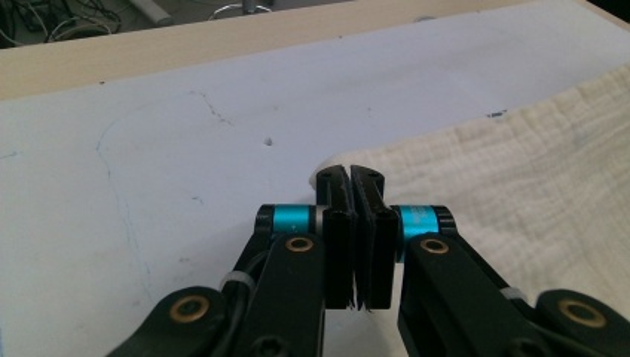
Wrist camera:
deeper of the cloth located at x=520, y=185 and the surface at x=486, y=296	cloth located at x=520, y=185
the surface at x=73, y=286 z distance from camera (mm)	142
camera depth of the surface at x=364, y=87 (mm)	261
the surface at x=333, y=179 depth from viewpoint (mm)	100
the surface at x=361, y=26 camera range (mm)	325
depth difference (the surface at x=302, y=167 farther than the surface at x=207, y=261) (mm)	44
